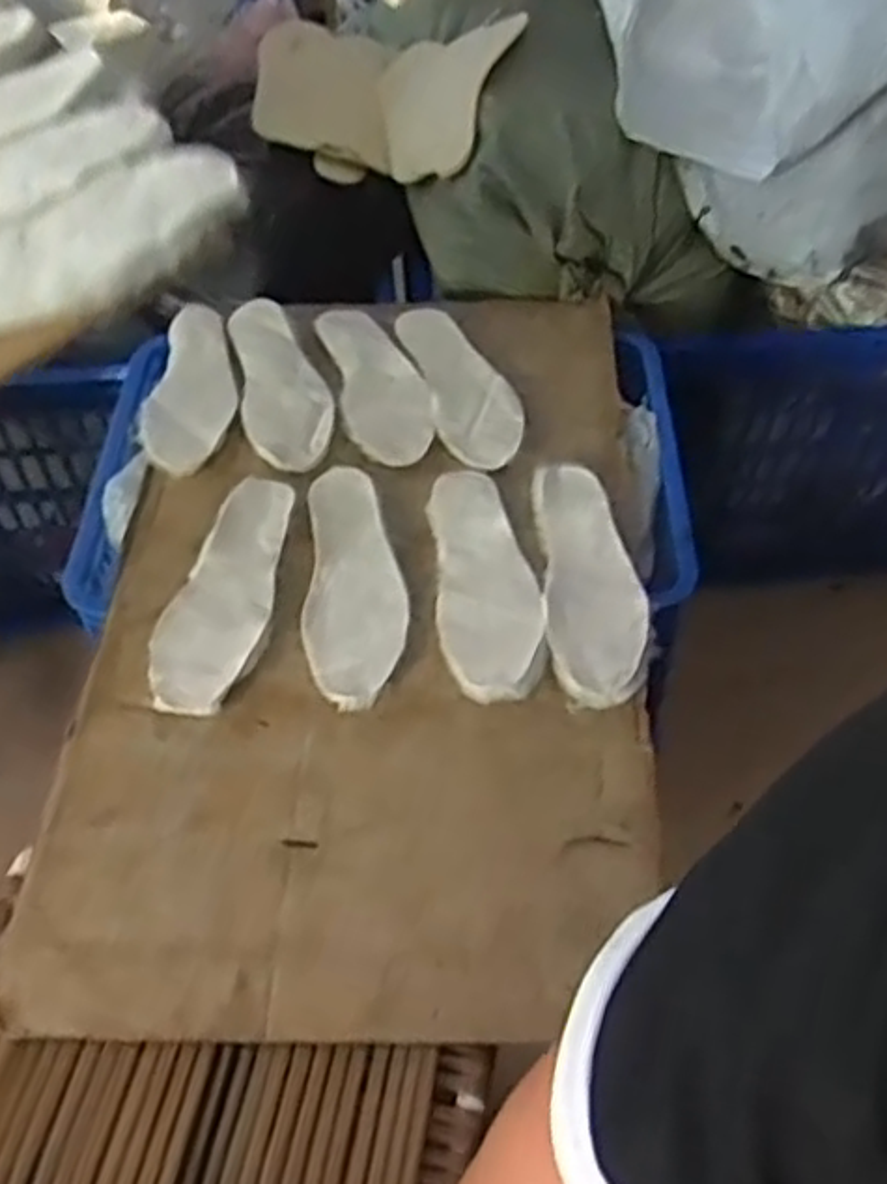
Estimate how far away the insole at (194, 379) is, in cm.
119.3
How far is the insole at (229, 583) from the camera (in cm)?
99.5
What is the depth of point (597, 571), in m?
0.998
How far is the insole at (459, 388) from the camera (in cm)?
118.7
